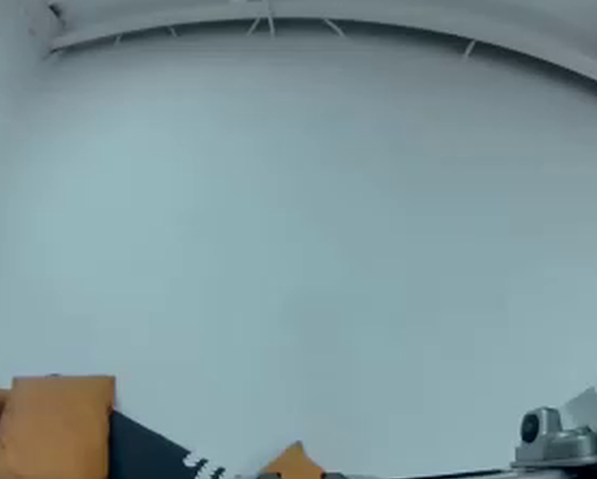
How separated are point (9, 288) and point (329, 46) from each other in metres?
2.142

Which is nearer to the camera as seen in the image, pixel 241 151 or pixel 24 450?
pixel 24 450

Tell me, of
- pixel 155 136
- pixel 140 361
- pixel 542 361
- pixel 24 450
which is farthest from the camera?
pixel 155 136

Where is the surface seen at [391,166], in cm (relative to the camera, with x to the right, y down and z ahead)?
(36.9, -29.9, 129.0)

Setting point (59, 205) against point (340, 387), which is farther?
point (59, 205)

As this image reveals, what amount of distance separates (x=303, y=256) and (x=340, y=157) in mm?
456

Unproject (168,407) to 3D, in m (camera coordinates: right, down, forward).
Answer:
(-0.478, 0.588, 1.017)

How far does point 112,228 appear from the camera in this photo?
4.649ft

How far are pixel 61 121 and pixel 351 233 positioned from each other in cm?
209.0

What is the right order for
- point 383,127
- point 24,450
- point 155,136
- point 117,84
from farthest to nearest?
point 117,84
point 155,136
point 383,127
point 24,450

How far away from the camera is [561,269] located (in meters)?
1.009

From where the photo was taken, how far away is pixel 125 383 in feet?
3.551

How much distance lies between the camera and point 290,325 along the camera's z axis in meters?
1.086

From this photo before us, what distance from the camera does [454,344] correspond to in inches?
38.10

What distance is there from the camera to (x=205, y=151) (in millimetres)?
1498

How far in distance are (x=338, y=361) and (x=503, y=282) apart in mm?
652

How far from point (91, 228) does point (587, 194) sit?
2.224 metres

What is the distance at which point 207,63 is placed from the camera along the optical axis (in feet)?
5.930

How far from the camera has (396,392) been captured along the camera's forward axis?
93.5 cm

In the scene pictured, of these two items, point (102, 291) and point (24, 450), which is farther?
point (102, 291)

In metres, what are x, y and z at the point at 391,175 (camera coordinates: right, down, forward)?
(0.364, -0.261, 1.273)

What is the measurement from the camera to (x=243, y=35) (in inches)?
73.54

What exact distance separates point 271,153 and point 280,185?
7.00 inches
